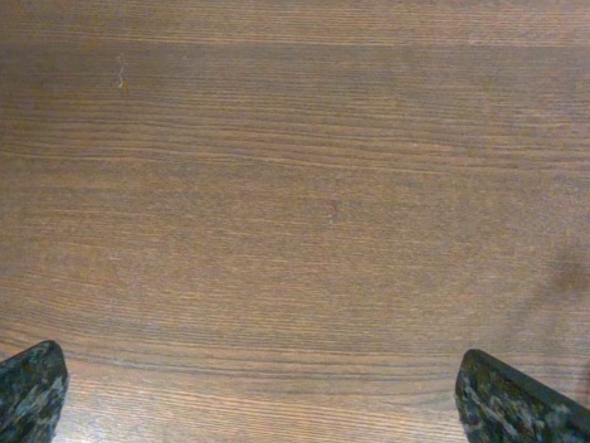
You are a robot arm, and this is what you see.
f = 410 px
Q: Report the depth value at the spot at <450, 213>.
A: About 0.312 metres
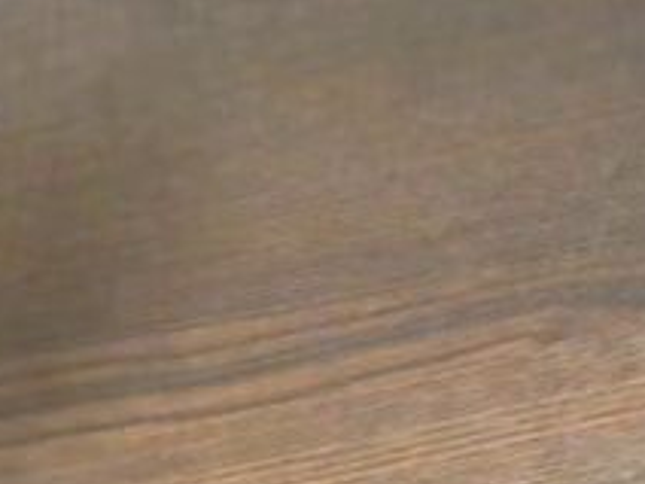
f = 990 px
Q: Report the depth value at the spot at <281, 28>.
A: About 0.354 metres
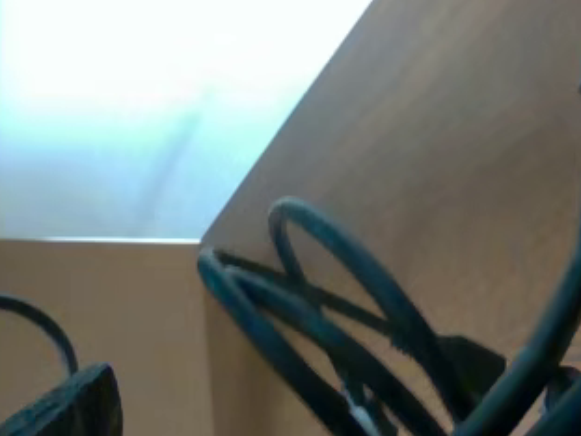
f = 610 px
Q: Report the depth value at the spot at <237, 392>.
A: About 0.955 metres
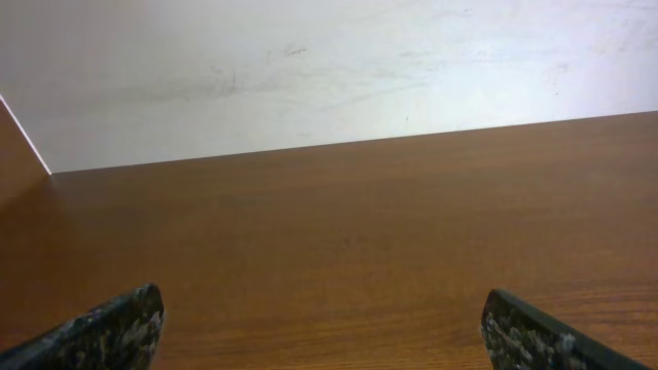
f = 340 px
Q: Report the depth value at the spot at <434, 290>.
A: About 0.308 metres
